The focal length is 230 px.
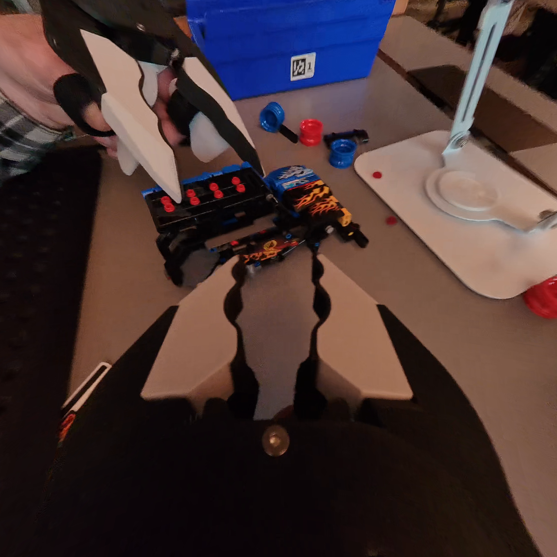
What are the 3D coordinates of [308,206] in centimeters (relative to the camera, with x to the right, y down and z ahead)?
(2.4, -5.6, 18.2)

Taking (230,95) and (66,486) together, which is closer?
(66,486)

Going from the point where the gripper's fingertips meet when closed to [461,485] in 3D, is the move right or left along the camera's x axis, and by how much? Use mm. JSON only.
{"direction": "right", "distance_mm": 36}

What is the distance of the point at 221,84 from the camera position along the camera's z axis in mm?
194

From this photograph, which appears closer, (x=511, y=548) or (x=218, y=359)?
(x=511, y=548)

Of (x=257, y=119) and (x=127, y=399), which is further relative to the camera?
(x=257, y=119)

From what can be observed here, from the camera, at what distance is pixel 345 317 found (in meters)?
0.087

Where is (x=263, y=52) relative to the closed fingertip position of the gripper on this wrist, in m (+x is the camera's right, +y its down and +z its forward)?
(-0.022, -0.314, 0.189)

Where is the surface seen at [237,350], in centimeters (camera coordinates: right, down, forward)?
(-1.3, 2.3, 7.4)

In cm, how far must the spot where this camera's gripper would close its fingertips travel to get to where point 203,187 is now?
6.8

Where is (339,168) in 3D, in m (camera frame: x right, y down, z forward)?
(0.079, -0.141, 0.299)

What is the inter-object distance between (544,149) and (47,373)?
588mm

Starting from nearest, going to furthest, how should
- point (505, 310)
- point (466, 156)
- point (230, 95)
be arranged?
point (505, 310)
point (466, 156)
point (230, 95)

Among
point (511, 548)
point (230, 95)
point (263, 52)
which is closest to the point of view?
point (511, 548)

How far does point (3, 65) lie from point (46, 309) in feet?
0.588

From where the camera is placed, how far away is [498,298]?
8.04 inches

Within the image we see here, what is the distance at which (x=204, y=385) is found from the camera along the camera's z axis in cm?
6.4

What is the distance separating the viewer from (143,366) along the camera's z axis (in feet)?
0.224

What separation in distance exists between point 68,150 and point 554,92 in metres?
2.424

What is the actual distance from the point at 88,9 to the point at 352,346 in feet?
0.753

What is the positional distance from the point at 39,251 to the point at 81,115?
0.144 meters

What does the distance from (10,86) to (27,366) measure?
0.701ft

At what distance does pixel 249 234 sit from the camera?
16.7cm

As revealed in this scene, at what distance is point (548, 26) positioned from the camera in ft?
4.244

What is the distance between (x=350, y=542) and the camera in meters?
0.037

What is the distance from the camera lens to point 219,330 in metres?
0.081

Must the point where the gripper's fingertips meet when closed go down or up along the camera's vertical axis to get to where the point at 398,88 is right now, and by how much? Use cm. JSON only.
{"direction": "up", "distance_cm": 30.7}
